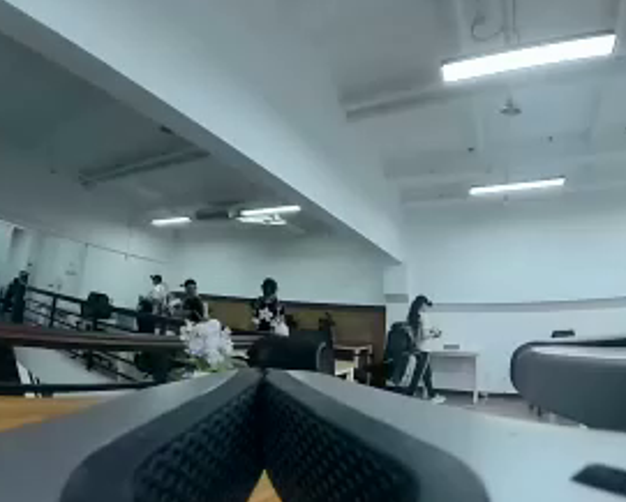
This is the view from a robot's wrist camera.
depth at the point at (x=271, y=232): 20.9 feet
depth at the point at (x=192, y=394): 0.3 feet
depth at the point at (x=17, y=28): 3.1 feet
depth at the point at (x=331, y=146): 11.3 feet
